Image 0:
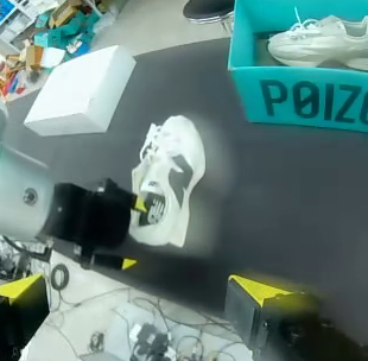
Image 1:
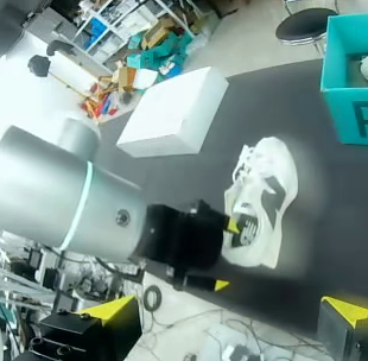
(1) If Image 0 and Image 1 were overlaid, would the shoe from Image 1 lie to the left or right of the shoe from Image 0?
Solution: right
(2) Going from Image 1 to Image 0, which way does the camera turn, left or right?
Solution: right
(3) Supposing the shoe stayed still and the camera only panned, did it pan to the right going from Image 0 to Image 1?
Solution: no
